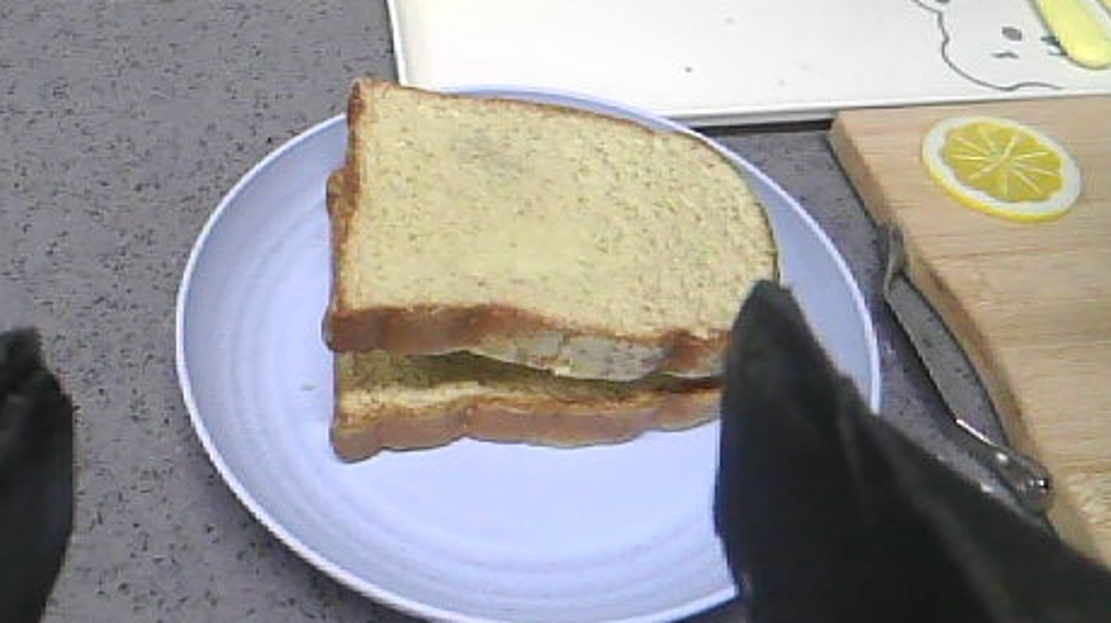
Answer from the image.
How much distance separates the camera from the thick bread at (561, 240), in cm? 37.0
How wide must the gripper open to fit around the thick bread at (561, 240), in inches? 5.6
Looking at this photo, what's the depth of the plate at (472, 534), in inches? 13.9
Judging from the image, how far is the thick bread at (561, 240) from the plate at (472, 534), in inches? 3.6
